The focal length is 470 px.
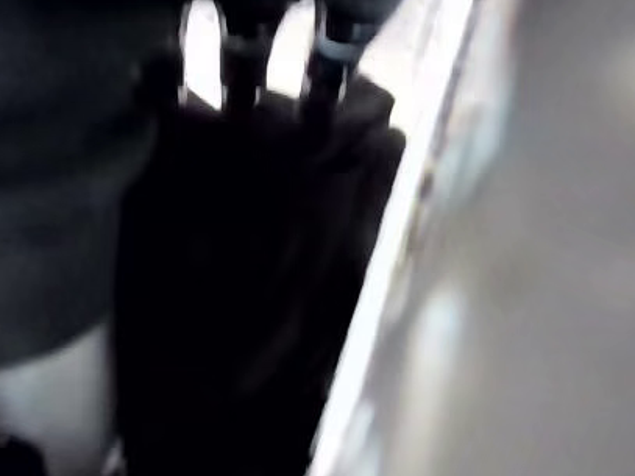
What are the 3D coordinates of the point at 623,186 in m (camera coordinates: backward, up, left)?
(-0.071, 0.007, -0.040)

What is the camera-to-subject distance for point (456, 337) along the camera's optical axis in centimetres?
6.8

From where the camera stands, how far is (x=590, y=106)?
79mm

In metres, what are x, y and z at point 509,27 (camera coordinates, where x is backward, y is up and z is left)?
(-0.094, 0.039, -0.035)

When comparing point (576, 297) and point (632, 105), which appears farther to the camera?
point (632, 105)

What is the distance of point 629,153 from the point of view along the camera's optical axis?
7.4 cm

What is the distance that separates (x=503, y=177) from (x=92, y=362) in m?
0.067

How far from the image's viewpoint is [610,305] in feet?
0.162

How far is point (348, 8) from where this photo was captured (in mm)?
78

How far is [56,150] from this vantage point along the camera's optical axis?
4.6cm

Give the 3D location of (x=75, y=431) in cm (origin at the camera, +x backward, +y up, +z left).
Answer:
(-6.2, -2.7, 3.3)

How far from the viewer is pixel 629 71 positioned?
7.8 centimetres

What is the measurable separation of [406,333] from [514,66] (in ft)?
0.169

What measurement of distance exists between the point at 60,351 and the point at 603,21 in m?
0.096

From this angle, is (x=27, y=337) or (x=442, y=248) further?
(x=442, y=248)

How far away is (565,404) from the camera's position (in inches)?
1.93

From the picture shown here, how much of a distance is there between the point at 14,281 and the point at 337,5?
0.199 feet

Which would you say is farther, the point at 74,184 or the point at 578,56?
the point at 578,56

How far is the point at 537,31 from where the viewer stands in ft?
0.295

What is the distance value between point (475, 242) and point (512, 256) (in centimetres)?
2.1

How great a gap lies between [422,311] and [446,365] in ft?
0.036
